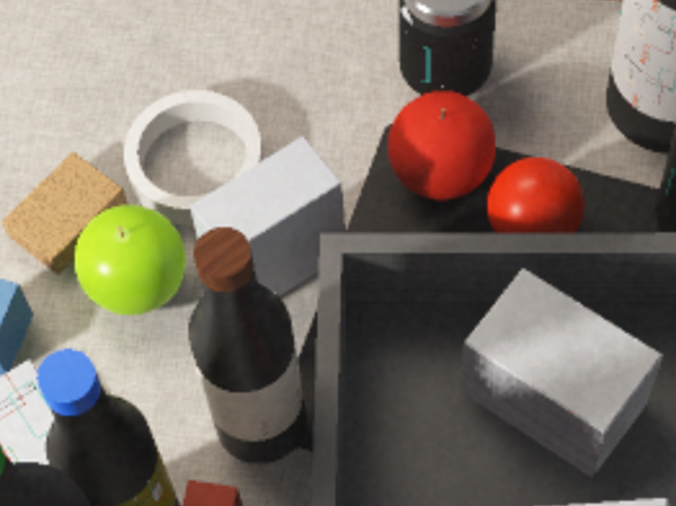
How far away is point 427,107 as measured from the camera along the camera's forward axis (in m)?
1.10

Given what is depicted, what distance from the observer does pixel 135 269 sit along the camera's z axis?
1.05m

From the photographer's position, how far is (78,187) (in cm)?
112.9

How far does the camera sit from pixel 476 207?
1134 mm

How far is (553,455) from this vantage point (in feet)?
3.42

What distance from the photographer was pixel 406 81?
3.858ft

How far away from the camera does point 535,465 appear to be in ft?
3.41
